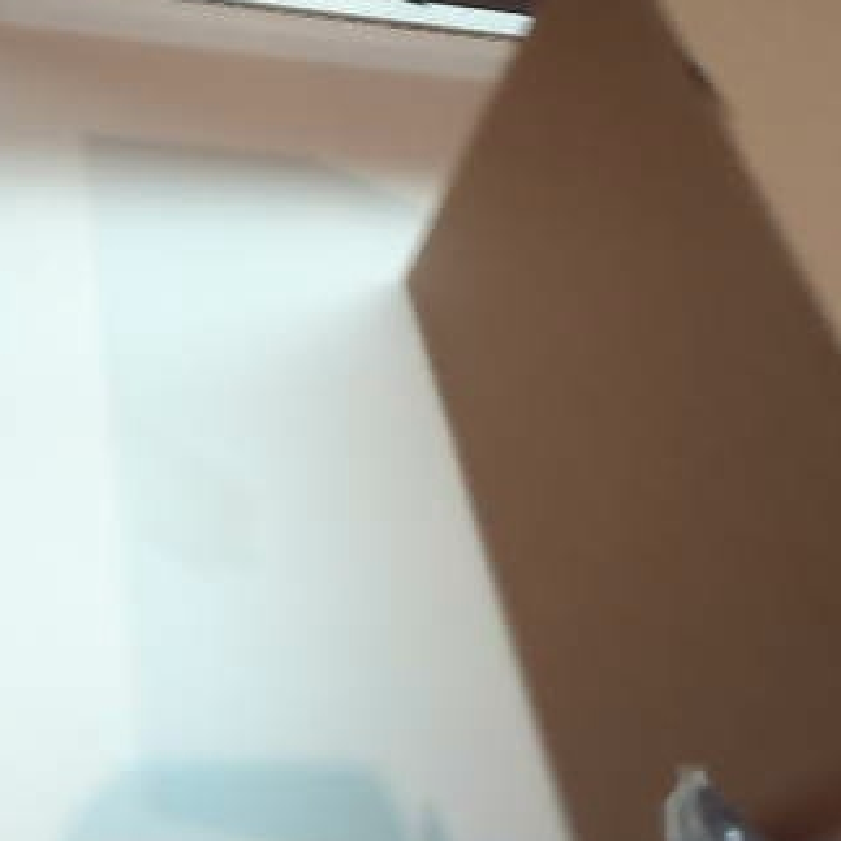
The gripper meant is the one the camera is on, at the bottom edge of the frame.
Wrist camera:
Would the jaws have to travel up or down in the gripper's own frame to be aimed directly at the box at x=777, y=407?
Down
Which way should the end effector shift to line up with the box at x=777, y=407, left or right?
right
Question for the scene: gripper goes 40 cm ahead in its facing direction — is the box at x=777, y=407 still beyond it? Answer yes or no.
No
